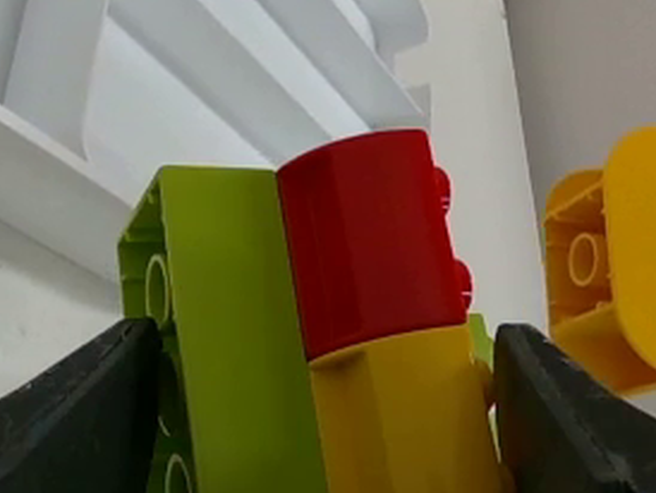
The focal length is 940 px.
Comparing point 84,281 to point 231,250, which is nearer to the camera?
point 231,250

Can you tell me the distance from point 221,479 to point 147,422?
0.015 meters

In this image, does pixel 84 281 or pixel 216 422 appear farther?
pixel 84 281

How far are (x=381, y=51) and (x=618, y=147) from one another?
0.376 meters

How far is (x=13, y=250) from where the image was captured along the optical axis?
0.292 m

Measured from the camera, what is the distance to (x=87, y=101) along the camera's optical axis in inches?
10.72

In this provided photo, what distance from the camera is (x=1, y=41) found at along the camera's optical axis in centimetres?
30.2

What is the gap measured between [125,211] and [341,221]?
0.153 m

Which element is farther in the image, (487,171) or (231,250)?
(487,171)

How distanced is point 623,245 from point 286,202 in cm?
10.6

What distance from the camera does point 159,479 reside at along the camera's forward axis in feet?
0.476

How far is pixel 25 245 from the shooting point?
0.296 metres

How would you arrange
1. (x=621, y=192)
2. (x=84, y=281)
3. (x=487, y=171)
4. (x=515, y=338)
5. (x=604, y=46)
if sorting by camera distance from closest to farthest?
(x=515, y=338) → (x=621, y=192) → (x=84, y=281) → (x=487, y=171) → (x=604, y=46)

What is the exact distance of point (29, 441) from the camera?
0.095 meters

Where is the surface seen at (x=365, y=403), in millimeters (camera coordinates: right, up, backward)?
(5, -22, -131)

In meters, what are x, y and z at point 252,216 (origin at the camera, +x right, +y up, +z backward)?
(-0.011, 0.005, -0.144)

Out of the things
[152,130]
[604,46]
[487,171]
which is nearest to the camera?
[152,130]

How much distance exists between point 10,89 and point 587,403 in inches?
9.39

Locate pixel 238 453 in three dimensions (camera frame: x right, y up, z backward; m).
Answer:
(-0.012, -0.029, -0.131)

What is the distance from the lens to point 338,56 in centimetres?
49.5

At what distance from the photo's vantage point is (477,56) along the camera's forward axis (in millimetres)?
802

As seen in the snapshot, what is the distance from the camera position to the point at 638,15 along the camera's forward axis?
0.904 m

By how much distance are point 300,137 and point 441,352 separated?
0.986ft
